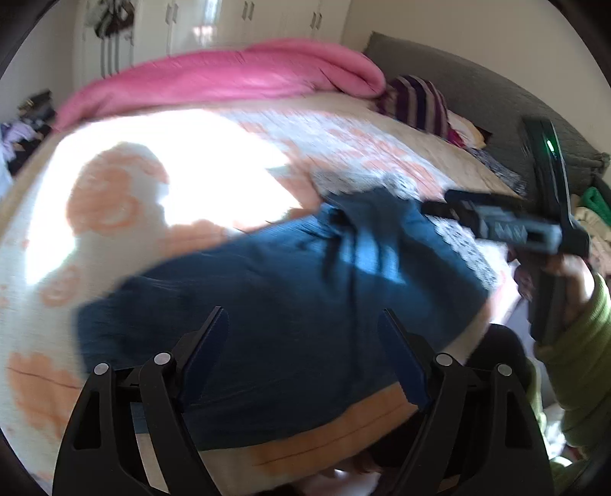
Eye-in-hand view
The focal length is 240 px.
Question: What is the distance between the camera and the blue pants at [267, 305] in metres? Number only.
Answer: 0.200

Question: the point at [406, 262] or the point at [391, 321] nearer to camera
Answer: point at [391, 321]

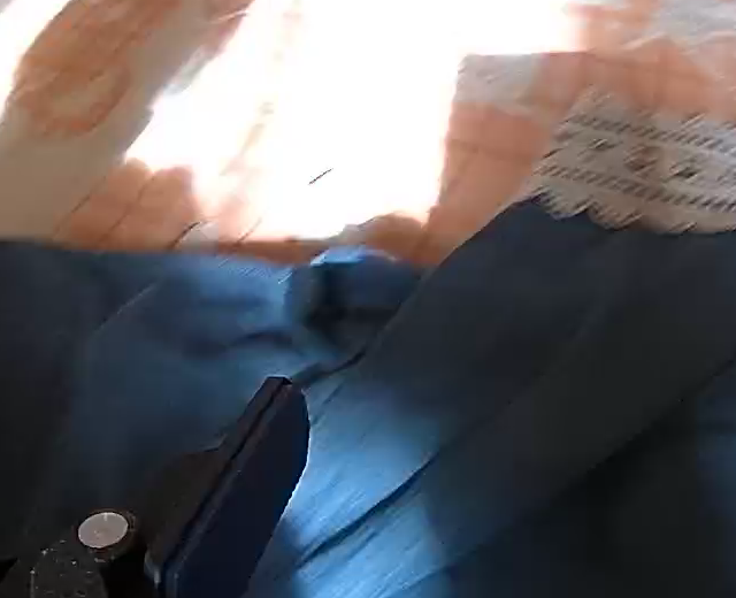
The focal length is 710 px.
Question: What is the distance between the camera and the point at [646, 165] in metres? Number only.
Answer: 0.267

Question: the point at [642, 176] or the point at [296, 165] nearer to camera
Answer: point at [642, 176]

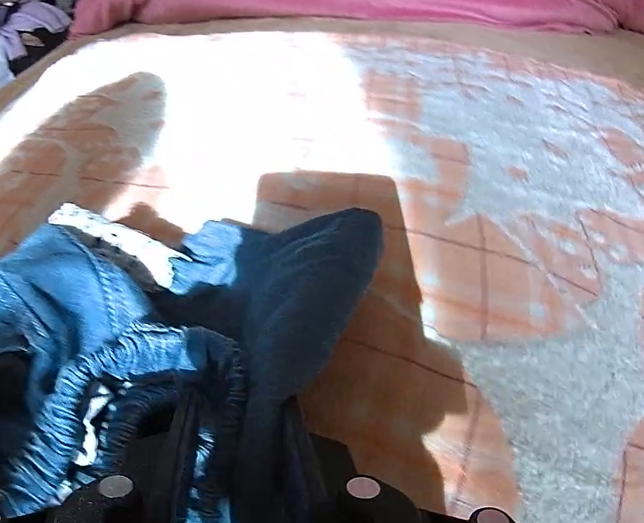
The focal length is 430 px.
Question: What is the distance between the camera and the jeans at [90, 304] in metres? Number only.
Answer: 0.149

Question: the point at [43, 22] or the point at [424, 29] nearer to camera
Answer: point at [424, 29]

